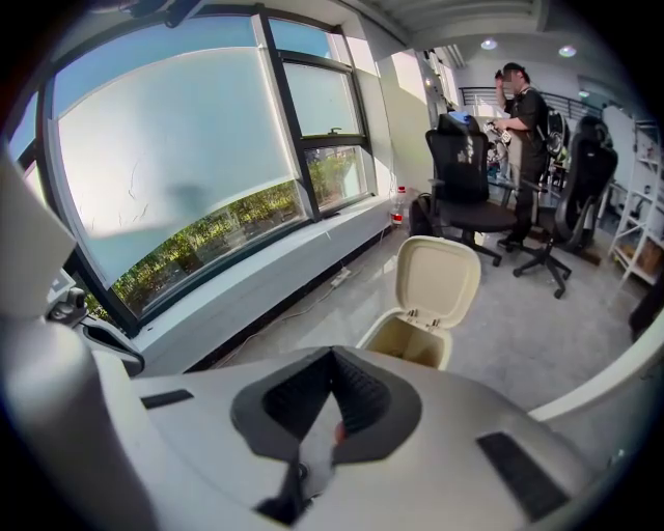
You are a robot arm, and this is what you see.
sensor-to-pixel 248,189 distance:
38.1 inches.
est. distance pixel 459,219 to the bin at pixel 407,343:
30.0 inches.
distance from pixel 467,221 to pixel 362,334:
34.3 inches.
the bin at pixel 407,343 or pixel 430,188 nearer camera:
The bin at pixel 407,343.
sensor-to-pixel 362,300 distance:
39.2 inches.
pixel 343,311 ↔ pixel 248,189 distance:
42.1 inches.
pixel 362,300 ↔ pixel 430,188 distance:
47.5 inches.
pixel 362,334 camera distance:
31.4 inches.
